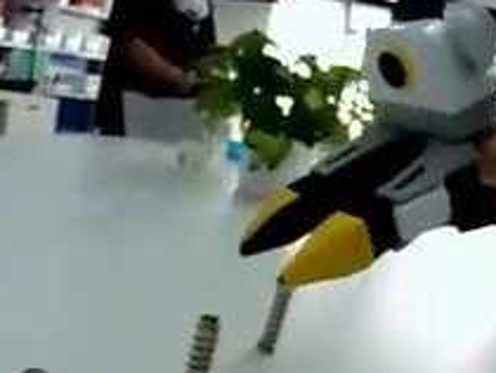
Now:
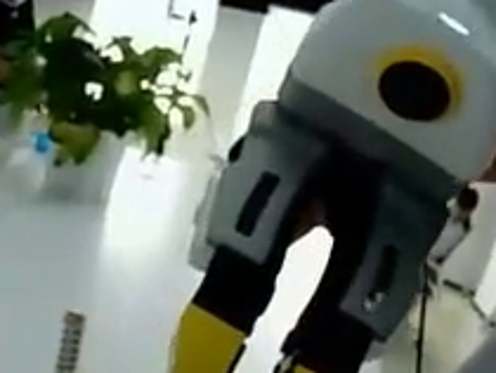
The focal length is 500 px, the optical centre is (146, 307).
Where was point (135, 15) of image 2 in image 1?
[313, 29]
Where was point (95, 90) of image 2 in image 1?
[285, 104]
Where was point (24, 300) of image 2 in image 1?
[231, 280]
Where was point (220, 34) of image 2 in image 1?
hidden
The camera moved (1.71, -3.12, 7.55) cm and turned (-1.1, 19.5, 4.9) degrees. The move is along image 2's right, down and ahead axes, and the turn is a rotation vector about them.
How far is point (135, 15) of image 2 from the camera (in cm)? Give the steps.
In image 1: (313, 29)
Lens distortion: too large to triangulate
Depth by eye ≈ 441.5 cm
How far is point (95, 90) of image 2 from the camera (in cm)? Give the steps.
In image 1: (285, 104)
Lens distortion: too large to triangulate
Depth by eye ≈ 78.7 cm
